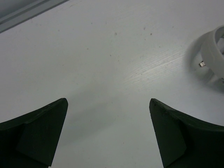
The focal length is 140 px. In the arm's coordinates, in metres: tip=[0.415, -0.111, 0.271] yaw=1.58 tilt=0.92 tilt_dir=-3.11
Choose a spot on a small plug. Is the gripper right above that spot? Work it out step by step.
Small plug: pixel (202, 64)
Spot straight below the gripper: (114, 94)
Offset right in the image ≈ 0.264 m
Offset up in the image ≈ 0.088 m
Image right, in the arm's axes = (cos(yaw), sin(yaw)) = (cos(1.58), sin(1.58)) = (-0.009, 1.000)
Image up, in the arm's axes = (-sin(yaw), cos(yaw)) = (-1.000, -0.009)
Move = offset right · image right + offset up · image up = 0.264 · (-0.009, 1.000) + 0.088 · (-1.000, -0.009) = (-0.090, 0.263) m
Target = tip + move = (0.415, -0.111) + (-0.090, 0.263) = (0.325, 0.152) m
Length of the move = √((-0.090)² + 0.263²) = 0.278 m
Lined up (within 0.02 m)? 0.278 ≥ 0.02, so no
